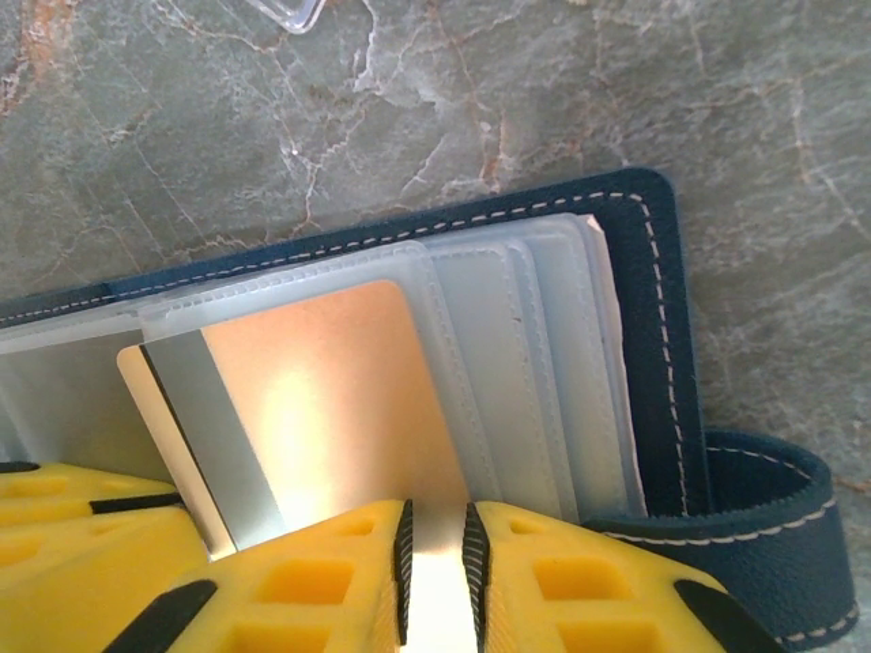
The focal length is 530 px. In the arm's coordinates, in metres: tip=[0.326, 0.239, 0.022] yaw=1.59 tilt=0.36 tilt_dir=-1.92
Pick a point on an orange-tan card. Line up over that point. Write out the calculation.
Orange-tan card: at (328, 395)
Where the gripper would land: (443, 522)
Offset right in the picture: about -0.018 m
Offset up in the picture: about 0.024 m
Picture right, in the arm's axes = (cos(yaw), sin(yaw)) = (cos(1.59), sin(1.59)) = (-0.019, 1.000)
Picture up, in the arm's axes = (-sin(yaw), cos(yaw)) = (-1.000, -0.019)
Move = offset right * picture right + offset up * picture up = -0.018 * (-0.019, 1.000) + 0.024 * (-1.000, -0.019) = (-0.024, -0.018) m
Goal = tip + move = (0.326, 0.239) + (-0.024, -0.018) = (0.302, 0.221) m
Length of the move = sqrt((-0.024)^2 + (-0.018)^2) = 0.030 m
Lined up already (within 0.02 m)? 0.030 >= 0.02, so no
